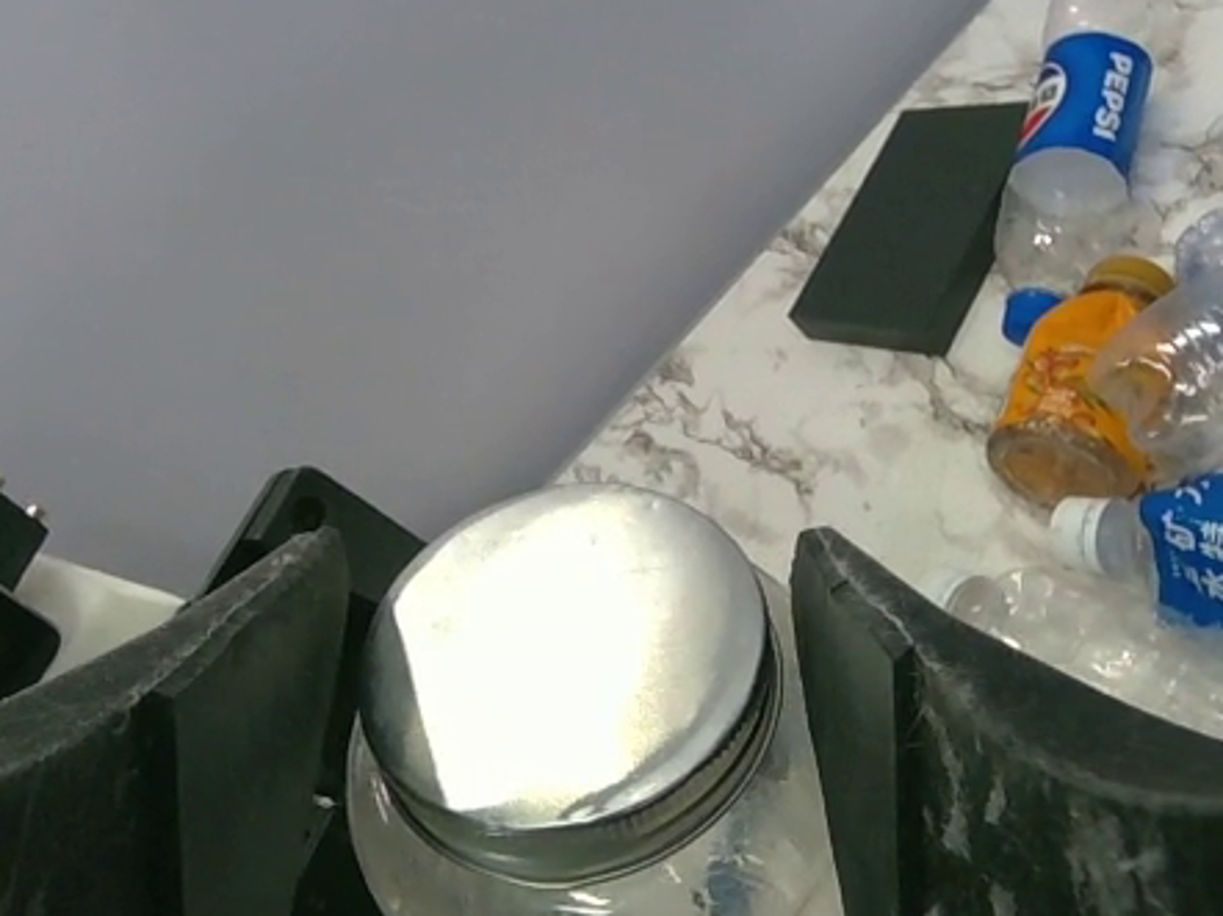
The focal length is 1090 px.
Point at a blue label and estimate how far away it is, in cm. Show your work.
Pixel: (1091, 81)
Endpoints: (1034, 91), (1140, 113)
Span in pixels = sqrt((1140 - 1034)^2 + (113 - 91)^2) = 108 px
True span ≈ 5.3 cm
Distance = focal length * true span / span in pixels = 1090 * 5.3 / 108 = 53.5 cm
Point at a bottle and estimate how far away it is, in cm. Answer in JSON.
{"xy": [1216, 366], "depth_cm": 38.8}
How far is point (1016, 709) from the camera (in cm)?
8.4
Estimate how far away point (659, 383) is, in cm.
73.4
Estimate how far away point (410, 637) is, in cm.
13.8
